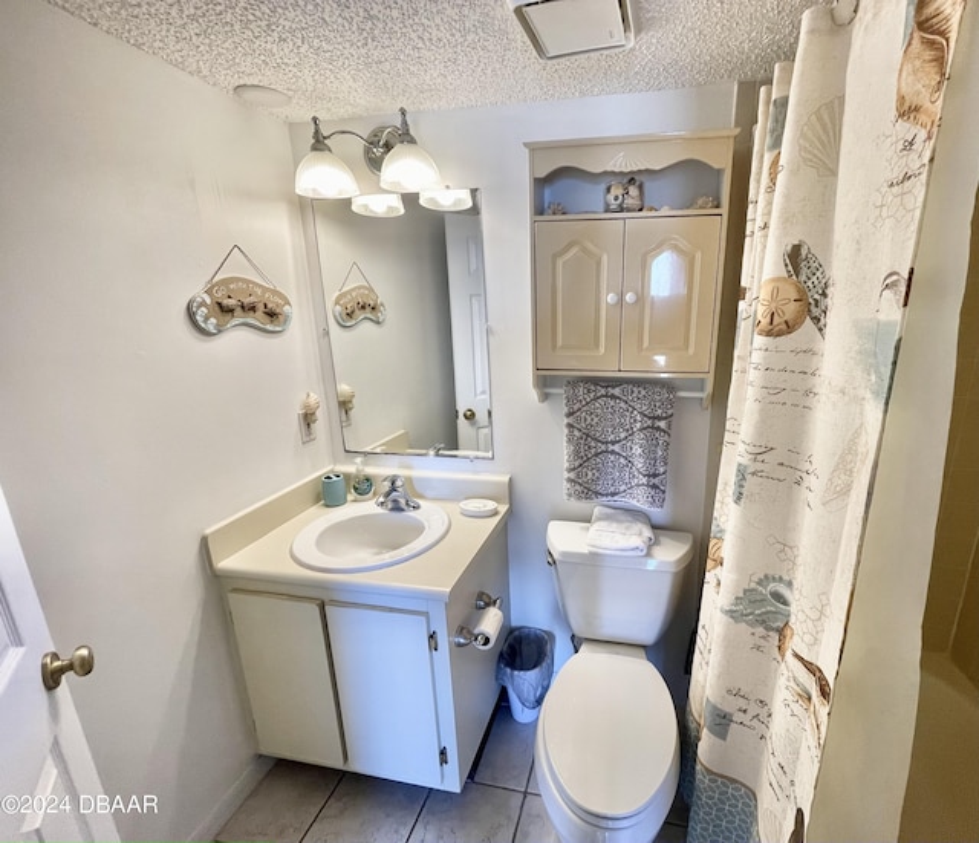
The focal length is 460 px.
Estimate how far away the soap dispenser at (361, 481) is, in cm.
173.9
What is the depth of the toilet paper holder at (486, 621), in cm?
130.5
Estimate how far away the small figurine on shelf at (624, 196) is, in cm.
133.5
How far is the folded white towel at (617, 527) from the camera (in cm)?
145.7
